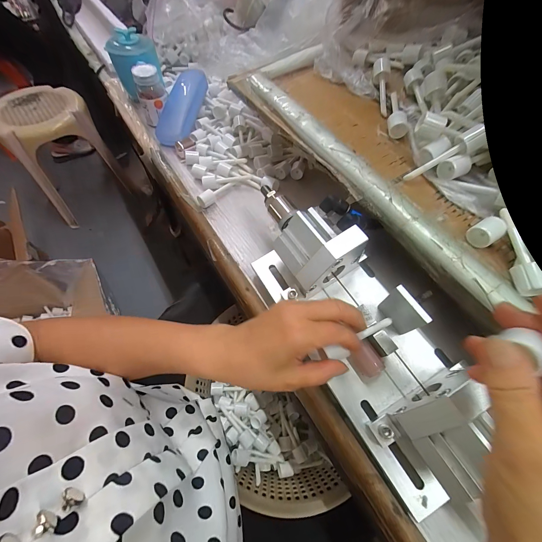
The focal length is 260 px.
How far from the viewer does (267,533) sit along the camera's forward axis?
1.350 feet

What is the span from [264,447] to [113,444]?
31.8cm

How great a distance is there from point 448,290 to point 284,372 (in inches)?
6.25

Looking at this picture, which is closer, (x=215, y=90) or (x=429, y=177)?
(x=429, y=177)

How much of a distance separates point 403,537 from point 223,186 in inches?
17.01

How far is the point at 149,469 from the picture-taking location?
6.82 inches

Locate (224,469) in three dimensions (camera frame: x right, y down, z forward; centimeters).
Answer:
(-5.6, 24.1, 32.0)

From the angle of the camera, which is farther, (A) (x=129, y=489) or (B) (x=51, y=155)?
(B) (x=51, y=155)

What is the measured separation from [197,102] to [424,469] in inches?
22.44

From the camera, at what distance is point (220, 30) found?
55.1 cm

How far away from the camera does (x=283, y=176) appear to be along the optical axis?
0.422 m

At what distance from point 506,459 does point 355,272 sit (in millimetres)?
206

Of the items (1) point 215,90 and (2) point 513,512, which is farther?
(1) point 215,90

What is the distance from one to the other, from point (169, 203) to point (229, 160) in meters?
0.721

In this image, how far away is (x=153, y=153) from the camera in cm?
43.7

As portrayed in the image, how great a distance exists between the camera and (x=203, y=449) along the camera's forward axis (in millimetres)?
251

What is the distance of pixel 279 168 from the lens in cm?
41.4

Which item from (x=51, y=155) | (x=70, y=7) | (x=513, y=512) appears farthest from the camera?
(x=51, y=155)

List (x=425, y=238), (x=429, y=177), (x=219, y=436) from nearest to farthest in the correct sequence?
1. (x=425, y=238)
2. (x=429, y=177)
3. (x=219, y=436)

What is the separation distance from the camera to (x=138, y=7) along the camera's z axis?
0.667 meters

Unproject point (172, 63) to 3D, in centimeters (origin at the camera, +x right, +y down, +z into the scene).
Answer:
(-22.0, -46.3, 58.6)

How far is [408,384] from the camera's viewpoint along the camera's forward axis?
252 millimetres

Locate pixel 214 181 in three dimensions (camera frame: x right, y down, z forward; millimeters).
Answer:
(-87, -137, 401)
